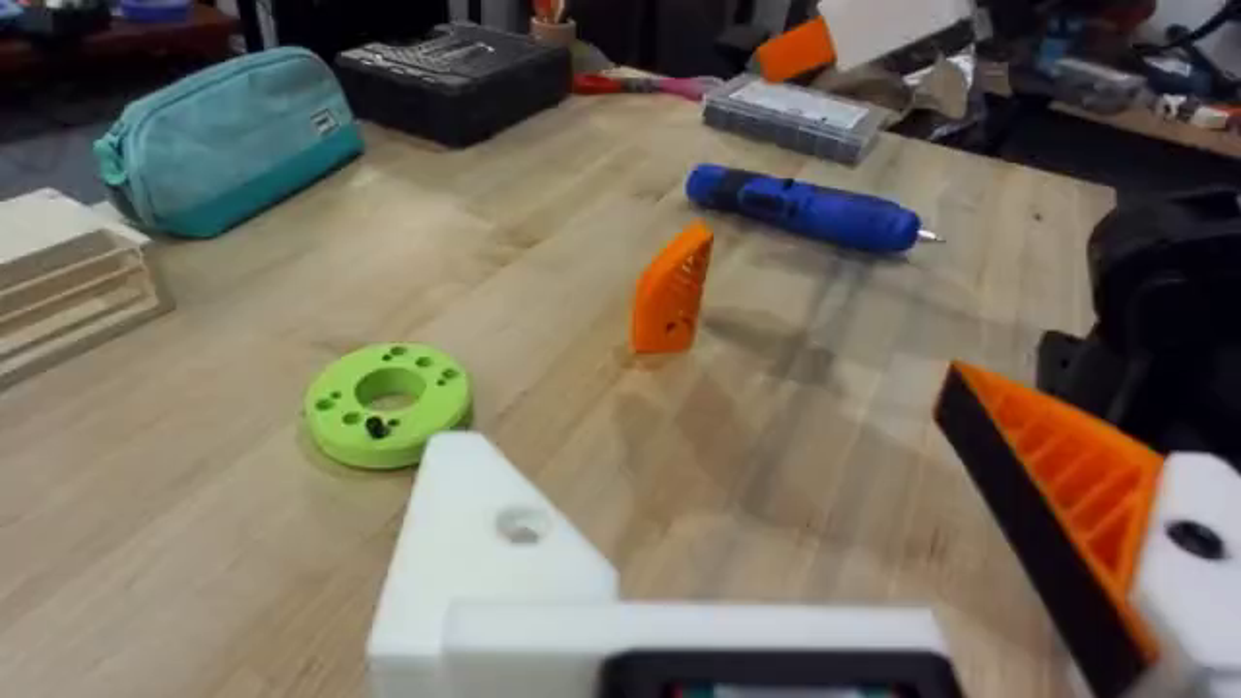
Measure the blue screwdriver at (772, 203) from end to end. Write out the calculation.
Physical size ≈ 23.6 cm
Opposite edges: (684, 186), (935, 237)
Apparent size = √((935 - 684)² + (237 - 186)²) = 256 px
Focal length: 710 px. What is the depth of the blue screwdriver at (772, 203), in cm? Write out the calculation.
Depth = focal length × physical size / apparent size = 710 × 23.6 / 256 = 65.5 cm
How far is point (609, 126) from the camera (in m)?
0.806
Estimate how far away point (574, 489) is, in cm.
37.3
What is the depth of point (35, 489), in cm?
34.2
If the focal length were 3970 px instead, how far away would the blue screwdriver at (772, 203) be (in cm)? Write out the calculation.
Depth = focal length × physical size / apparent size = 3970 × 23.6 / 256 = 366.0 cm
